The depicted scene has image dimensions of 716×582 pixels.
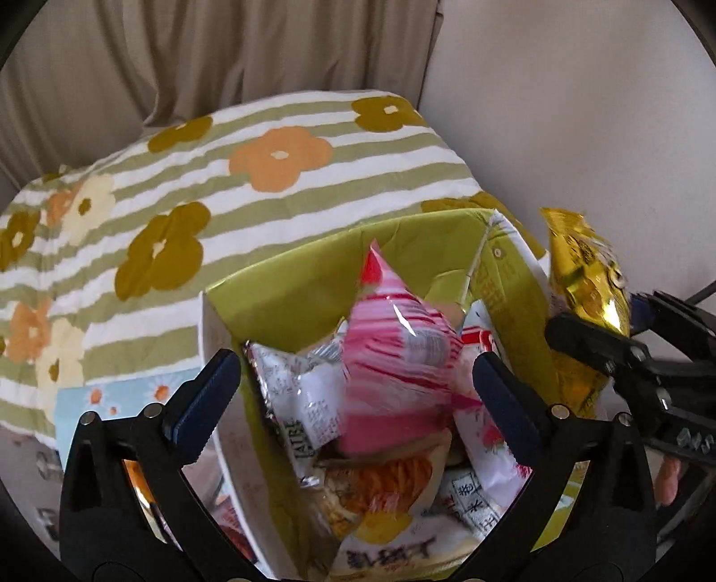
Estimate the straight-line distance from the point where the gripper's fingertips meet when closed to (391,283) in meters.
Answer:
0.042

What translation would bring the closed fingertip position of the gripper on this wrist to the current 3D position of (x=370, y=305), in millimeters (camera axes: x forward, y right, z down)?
(26, 7, -17)

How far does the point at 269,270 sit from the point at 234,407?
98 mm

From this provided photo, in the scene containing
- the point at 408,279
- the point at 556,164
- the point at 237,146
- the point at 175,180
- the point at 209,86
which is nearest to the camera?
the point at 408,279

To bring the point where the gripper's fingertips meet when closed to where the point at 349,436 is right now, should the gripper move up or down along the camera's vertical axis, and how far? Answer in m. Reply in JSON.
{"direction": "down", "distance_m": 0.076}

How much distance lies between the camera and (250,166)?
0.672 m

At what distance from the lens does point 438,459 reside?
0.166 metres

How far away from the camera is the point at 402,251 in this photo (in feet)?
0.765

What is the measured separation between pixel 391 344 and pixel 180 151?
0.925 meters

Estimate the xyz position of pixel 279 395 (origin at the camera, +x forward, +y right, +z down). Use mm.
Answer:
(176, -55, 86)

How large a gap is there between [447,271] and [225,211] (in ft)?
1.779

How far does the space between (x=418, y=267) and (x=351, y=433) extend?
6.28 inches

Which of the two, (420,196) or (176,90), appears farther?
(176,90)

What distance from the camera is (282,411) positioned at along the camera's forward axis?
17.2 centimetres

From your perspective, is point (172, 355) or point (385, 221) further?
point (172, 355)

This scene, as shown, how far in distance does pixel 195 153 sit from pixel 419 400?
0.902m

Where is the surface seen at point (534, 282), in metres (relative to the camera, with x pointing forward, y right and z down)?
(0.193, 0.146, 0.007)

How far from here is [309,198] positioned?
2.068 ft

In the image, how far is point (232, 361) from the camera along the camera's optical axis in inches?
3.87

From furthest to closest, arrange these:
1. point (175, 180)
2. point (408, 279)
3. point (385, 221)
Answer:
point (175, 180) > point (408, 279) > point (385, 221)

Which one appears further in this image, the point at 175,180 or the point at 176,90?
the point at 176,90

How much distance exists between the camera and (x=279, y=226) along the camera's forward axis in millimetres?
586

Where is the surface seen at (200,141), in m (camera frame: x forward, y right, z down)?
(0.722, -0.518, -0.434)

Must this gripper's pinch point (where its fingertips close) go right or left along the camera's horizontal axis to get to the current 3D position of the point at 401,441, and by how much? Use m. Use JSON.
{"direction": "right", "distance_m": 0.030}

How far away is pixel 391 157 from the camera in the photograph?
71.1 cm

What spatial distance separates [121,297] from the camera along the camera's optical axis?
0.451 meters

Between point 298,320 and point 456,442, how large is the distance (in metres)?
0.173
